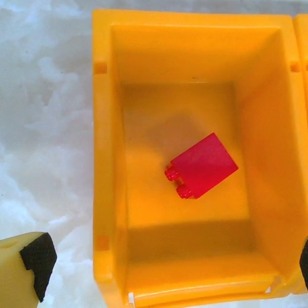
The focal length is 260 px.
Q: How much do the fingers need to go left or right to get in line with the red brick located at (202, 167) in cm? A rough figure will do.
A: 2 to the right
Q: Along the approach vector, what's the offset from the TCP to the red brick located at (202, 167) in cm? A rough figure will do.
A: 9
